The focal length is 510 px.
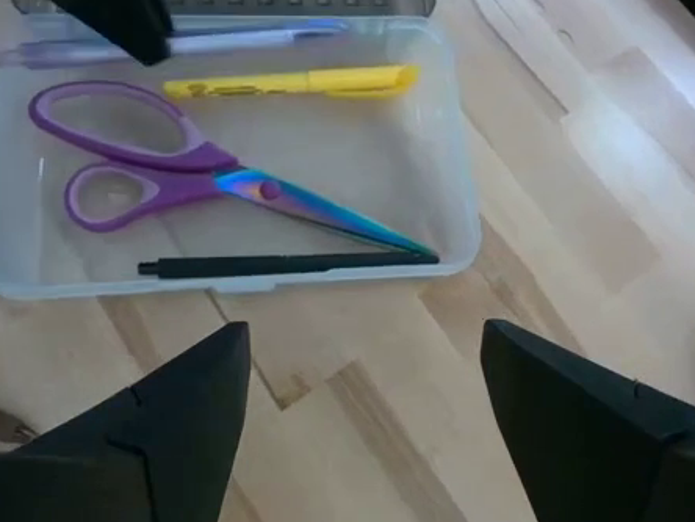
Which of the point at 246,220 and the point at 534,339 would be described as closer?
the point at 534,339

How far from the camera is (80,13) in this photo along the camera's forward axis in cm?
17.8

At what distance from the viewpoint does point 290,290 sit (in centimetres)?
25.1

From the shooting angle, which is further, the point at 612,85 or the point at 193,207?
the point at 612,85

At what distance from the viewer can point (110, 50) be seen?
9.87 inches

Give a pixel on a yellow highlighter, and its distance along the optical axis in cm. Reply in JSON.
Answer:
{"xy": [288, 83], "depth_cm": 26.6}

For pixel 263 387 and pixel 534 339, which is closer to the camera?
pixel 534 339

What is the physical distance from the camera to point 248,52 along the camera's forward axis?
0.883ft

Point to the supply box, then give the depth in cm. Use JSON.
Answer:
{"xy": [460, 217], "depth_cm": 25.1}

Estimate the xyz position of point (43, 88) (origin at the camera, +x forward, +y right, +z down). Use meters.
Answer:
(0.249, -0.152, -0.086)

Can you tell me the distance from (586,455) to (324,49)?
0.800ft

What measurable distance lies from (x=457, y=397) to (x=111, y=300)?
0.172 metres

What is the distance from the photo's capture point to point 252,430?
232 mm

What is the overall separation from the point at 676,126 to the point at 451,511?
0.260 meters

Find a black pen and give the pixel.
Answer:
(287, 264)

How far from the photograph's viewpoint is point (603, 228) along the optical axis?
0.285m

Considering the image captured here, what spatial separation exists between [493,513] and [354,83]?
0.222 meters

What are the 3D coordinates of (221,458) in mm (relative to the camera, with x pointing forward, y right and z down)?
(82, -21, 32)

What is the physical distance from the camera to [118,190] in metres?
0.246

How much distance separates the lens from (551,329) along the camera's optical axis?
0.867 ft
